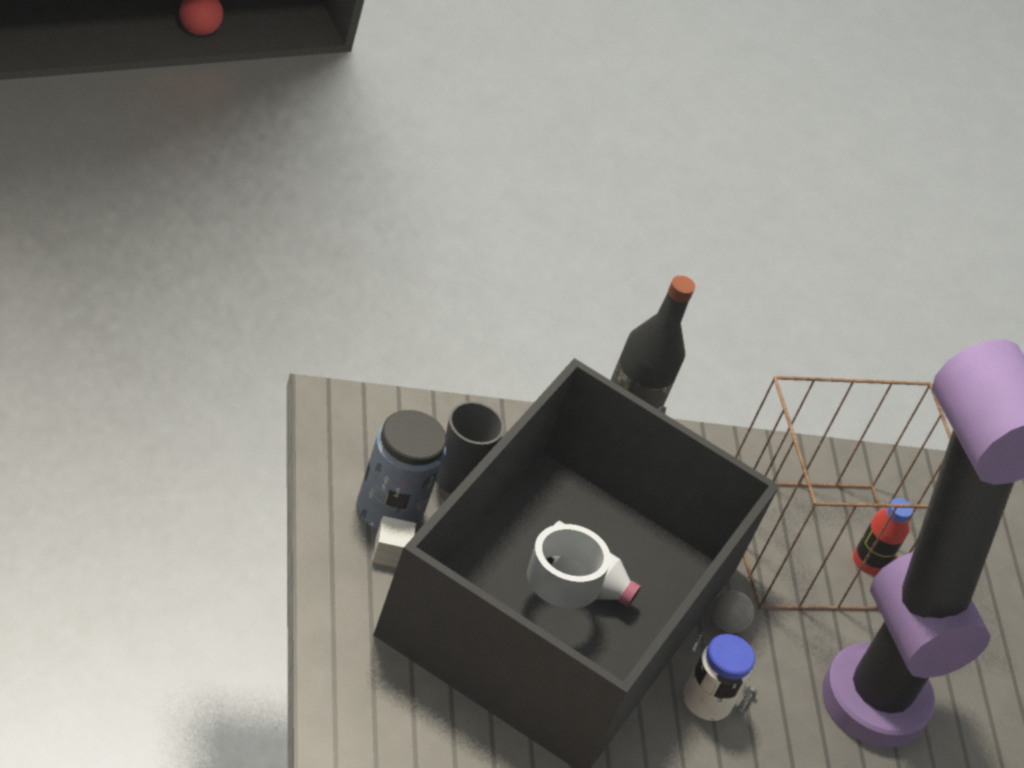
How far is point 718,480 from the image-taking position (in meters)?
2.89

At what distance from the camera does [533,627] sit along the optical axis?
2618mm

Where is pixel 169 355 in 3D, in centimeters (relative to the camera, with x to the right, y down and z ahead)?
(-56.6, -4.7, 387.5)

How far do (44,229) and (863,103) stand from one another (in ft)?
5.74

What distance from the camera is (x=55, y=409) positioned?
3.74 m

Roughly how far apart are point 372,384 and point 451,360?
3.260 ft

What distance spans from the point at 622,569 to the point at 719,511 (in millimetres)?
153

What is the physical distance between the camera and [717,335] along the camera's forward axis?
13.895ft

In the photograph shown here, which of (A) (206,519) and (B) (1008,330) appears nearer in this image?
(A) (206,519)

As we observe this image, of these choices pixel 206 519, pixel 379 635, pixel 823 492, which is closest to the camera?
pixel 379 635

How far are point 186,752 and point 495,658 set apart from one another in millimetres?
858

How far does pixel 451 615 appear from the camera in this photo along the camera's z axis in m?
2.67

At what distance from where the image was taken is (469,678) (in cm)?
272.1

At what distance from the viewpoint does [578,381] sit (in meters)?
2.92

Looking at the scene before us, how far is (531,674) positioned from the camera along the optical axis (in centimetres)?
265.8

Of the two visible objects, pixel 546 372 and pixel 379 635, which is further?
pixel 546 372

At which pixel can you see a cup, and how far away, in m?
[468, 441], 2.859 m

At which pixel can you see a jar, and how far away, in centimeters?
(719,677), 274.6 centimeters

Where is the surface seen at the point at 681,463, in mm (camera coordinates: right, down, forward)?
(210, 99, 2910)
